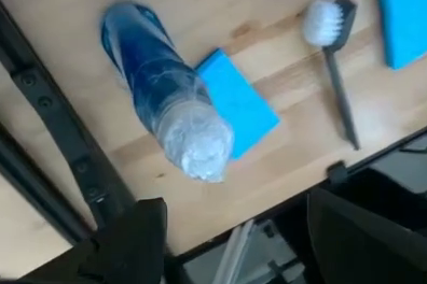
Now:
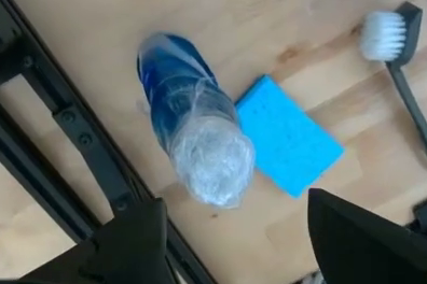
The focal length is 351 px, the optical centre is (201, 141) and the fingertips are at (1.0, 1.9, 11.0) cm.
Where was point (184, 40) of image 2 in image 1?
[149, 10]
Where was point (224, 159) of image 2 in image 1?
[210, 142]
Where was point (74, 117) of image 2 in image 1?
[35, 80]
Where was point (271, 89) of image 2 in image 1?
[224, 62]
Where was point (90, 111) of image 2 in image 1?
[48, 73]
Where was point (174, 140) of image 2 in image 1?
[162, 121]
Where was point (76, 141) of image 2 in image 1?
[35, 104]
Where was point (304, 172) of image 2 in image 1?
[246, 137]
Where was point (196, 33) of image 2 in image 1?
[159, 3]
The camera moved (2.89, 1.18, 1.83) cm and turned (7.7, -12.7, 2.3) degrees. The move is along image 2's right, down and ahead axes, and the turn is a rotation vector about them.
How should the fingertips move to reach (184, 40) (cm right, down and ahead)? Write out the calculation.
In image 1: (149, 10)
Lens distortion: small
Without the rotation = (149, 10) rotated by (-7.7, 12.7, -2.3) degrees = (224, 63)
Disparity in x = 224 - 184 = 40 px
Pixels from centre = 224 - 201 = 23 px
Depth = (focal length · move right - pixels from centre · move ahead) / disparity = (351 · 2.89 - 23 · 1.83) / 40 = (1014.39 - 42.09) / 40 = 972.3 / 40 = 24.3 cm
Right of the camera = (x - centre x) · depth / focal length = (184 - 201) · 24.3 / 351 = -1.2 cm
Down from the camera = (y - centre y) · depth / focal length = (40 - 141) · 24.3 / 351 = -7.0 cm
Offset = (right, down, depth) - fingertips = (-1.2, -7.0, 24.3) - (1.0, 1.9, 11.0) = (-2.2, -8.9, 13.3) cm
Would the fingertips close on that exact spot? no
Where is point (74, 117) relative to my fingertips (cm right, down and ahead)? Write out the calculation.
In image 1: (35, 80)
Lens distortion: small
Without the rotation = (35, 80) rotated by (-7.7, 12.7, -2.3) degrees = (123, 135)
Disparity in x = 123 - 74 = 49 px
Pixels from centre = 123 - 201 = -78 px
Depth = (focal length · move right - pixels from centre · move ahead) / disparity = (351 · 2.89 - (-78) · 1.83) / 49 = (1014.39 - (-142.74)) / 49 = 1157.13 / 49 = 23.6 cm
Right of the camera = (x - centre x) · depth / focal length = (74 - 201) · 23.6 / 351 = -8.5 cm
Down from the camera = (y - centre y) · depth / focal length = (117 - 141) · 23.6 / 351 = -1.6 cm
Offset = (right, down, depth) - fingertips = (-8.5, -1.6, 23.6) - (1.0, 1.9, 11.0) = (-9.5, -3.5, 12.6) cm
Would the fingertips close on that exact spot? no
